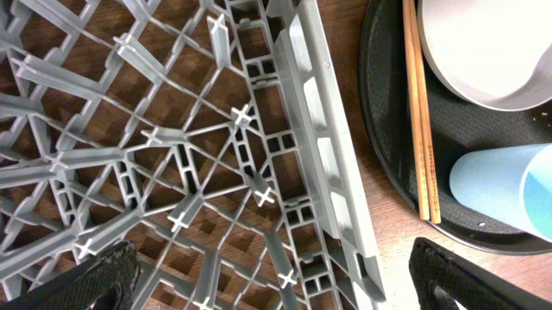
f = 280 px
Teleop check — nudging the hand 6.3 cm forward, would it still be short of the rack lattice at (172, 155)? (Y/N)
Y
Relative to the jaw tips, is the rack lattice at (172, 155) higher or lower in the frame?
higher
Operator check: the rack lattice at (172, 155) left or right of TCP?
left
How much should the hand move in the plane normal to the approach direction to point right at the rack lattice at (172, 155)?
9.1 cm to the left, then 3.6 cm down
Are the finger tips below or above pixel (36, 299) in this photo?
above
